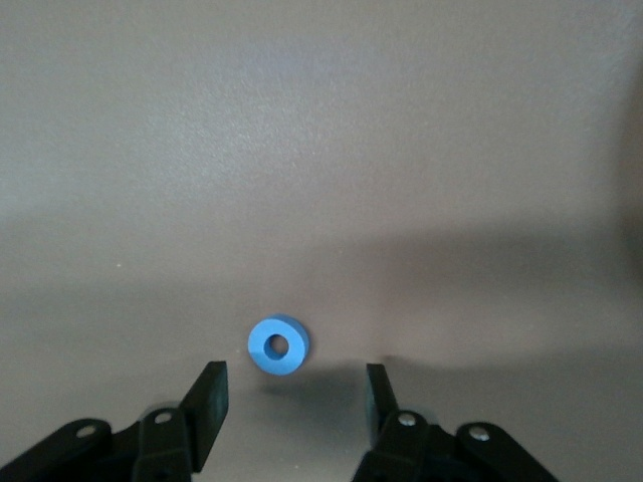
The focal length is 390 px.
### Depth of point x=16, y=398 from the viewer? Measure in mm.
Roughly 203 mm from the viewpoint.

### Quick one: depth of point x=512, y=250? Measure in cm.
About 15.1 cm.

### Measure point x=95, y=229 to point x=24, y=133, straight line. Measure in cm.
~5.7 cm

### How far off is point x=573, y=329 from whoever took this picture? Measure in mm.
Depth: 150 mm.

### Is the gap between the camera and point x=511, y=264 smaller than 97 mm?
no

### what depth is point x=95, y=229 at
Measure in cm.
18.2 cm, roughly.

